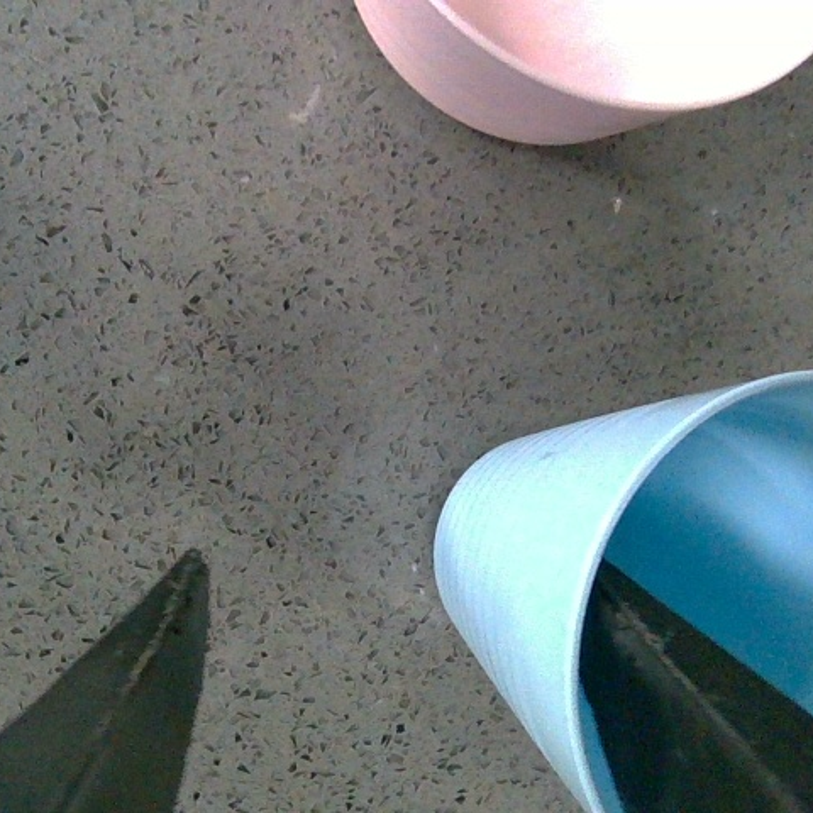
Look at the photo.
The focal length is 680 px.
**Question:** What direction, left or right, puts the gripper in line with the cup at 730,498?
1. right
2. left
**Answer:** 1.

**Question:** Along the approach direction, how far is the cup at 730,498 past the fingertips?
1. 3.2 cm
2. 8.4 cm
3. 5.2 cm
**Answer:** 1.

